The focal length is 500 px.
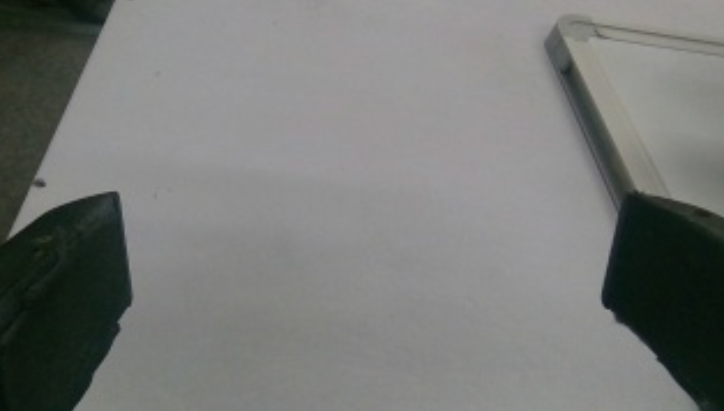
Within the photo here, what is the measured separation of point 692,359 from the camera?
0.084 metres

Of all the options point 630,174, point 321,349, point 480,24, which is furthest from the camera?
point 480,24

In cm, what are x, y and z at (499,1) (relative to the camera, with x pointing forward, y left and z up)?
(31.5, -8.3, 12.6)

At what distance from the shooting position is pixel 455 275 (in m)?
0.180

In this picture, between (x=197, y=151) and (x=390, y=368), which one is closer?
(x=390, y=368)

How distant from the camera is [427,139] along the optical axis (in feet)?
0.724

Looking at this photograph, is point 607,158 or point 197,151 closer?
point 197,151

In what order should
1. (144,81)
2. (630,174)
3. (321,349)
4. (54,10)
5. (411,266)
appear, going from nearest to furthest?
1. (321,349)
2. (411,266)
3. (144,81)
4. (630,174)
5. (54,10)

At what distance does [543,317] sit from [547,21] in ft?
0.674

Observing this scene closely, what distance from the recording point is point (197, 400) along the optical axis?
133mm

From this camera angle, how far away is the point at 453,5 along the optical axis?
0.979 ft

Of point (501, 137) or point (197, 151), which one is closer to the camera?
point (197, 151)

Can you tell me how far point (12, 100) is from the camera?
1009 millimetres

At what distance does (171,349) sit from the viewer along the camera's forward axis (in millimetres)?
139

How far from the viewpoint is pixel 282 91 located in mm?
218

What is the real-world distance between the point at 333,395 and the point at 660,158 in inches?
7.57

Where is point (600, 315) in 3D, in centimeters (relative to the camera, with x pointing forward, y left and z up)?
(18.4, -8.3, -3.9)

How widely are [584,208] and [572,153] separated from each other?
3.2 cm

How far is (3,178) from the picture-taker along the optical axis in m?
0.892

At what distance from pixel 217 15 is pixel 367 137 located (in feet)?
0.339

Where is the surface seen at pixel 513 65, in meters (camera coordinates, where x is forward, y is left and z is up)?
(0.272, -0.079, 0.074)

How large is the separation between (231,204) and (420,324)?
3.02 inches

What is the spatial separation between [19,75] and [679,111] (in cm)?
125.1
